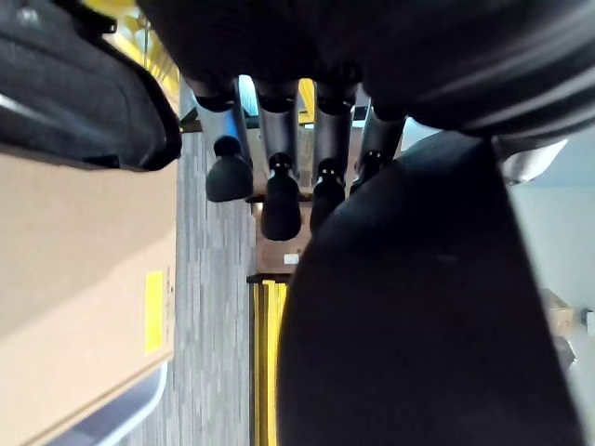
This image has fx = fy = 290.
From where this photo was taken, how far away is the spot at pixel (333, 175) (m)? I'd estimate 0.119 metres.
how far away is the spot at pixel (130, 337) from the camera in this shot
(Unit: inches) Somewhere near 16.0 inches.
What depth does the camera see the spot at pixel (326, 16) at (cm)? Depth: 6.4 centimetres.
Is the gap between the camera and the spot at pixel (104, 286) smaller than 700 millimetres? Yes
